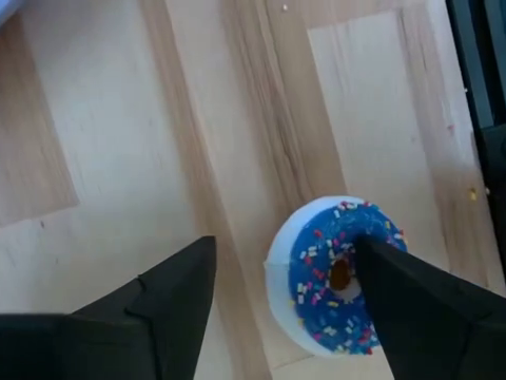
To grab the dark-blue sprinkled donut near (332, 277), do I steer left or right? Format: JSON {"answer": "right"}
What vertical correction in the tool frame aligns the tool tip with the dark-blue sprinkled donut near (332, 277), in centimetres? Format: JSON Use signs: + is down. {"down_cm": 0.1}
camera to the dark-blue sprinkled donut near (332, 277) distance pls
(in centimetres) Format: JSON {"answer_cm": 9.9}
